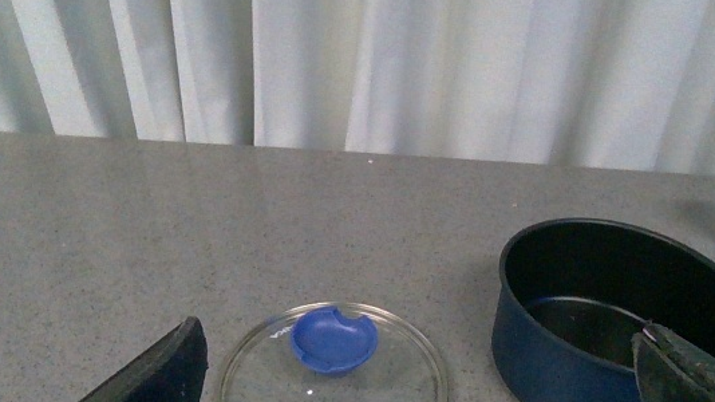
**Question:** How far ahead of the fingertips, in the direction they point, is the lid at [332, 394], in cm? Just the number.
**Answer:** 19.9

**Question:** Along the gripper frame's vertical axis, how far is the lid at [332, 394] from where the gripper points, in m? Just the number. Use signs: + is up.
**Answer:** -0.230

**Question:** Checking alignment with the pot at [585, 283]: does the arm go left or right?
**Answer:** right

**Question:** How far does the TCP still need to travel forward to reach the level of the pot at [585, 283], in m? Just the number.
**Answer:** 0.304

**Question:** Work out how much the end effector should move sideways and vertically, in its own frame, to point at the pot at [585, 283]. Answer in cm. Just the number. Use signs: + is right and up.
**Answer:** (18.5, -20.7)

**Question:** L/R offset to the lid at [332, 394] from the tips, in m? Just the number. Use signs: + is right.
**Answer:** -0.033

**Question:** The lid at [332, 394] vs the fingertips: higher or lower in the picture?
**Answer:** lower

